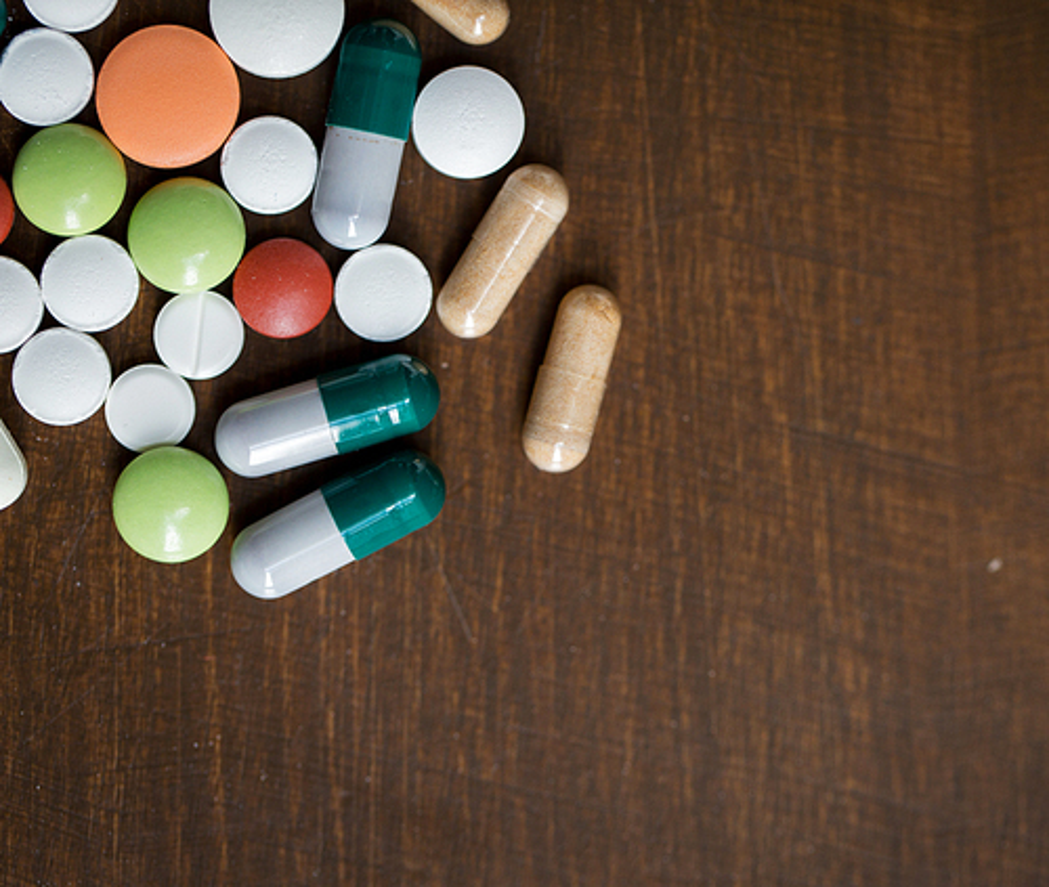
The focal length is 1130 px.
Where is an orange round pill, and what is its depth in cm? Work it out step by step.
Location: (168, 97)
Opposite edges: (99, 76), (236, 116)
Span in the image = sqrt((236 - 99)^2 + (116 - 76)^2) = 143 px
Physical span: about 1.2 cm
Distance from the camera = focal length * physical span / span in the image = 1130 * 1.2 / 143 = 9.5 cm
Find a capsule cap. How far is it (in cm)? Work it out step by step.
Location: (384, 502)
Opposite edges: (336, 525), (441, 474)
Span in the image = sqrt((441 - 336)^2 + (525 - 474)^2) = 117 px
Physical span: about 1.0 cm
Distance from the camera = focal length * physical span / span in the image = 1130 * 1.0 / 117 = 9.7 cm
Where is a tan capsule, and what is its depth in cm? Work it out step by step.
Location: (571, 380)
Opposite edges: (546, 470), (596, 288)
Span in the image = sqrt((596 - 546)^2 + (470 - 288)^2) = 189 px
Physical span: about 1.7 cm
Distance from the camera = focal length * physical span / span in the image = 1130 * 1.7 / 189 = 10.2 cm
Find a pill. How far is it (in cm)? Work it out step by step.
Location: (366, 133)
Opposite edges: (343, 248), (389, 19)
Span in the image = sqrt((389 - 343)^2 + (248 - 19)^2) = 234 px
Physical span: about 2.0 cm
Distance from the camera = focal length * physical span / span in the image = 1130 * 2.0 / 234 = 9.7 cm
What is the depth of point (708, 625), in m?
0.10
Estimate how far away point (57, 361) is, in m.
0.10
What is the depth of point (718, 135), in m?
0.10
